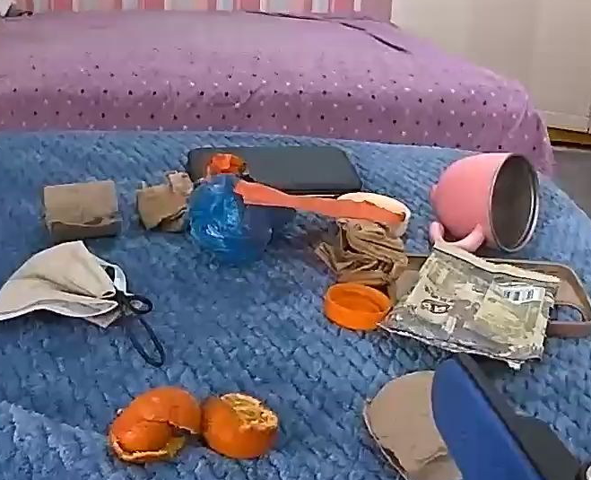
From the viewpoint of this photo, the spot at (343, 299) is 34.8 centimeters away.
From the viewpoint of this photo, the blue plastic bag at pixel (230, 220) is 36.9 centimeters away.
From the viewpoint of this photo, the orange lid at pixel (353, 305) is 34.4 centimeters away.
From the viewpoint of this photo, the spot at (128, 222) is 42.6 centimeters away.
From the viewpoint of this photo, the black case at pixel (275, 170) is 49.8 centimeters away.
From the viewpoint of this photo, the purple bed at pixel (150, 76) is 109.2 centimeters away.
